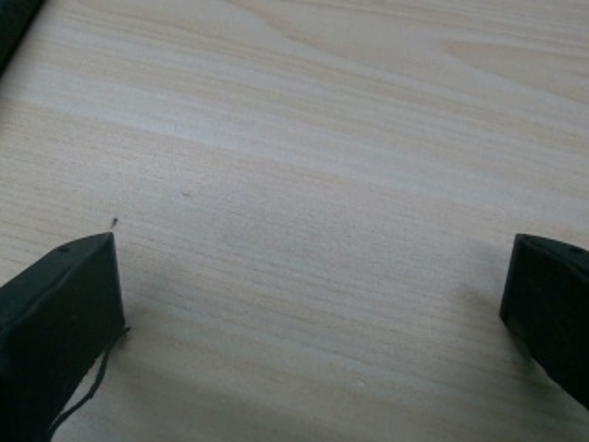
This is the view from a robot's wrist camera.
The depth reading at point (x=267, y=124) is 5.0 inches.
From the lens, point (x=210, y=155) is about 4.8 inches away.
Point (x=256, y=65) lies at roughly 5.5 inches from the camera.
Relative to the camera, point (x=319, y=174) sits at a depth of 4.7 inches.
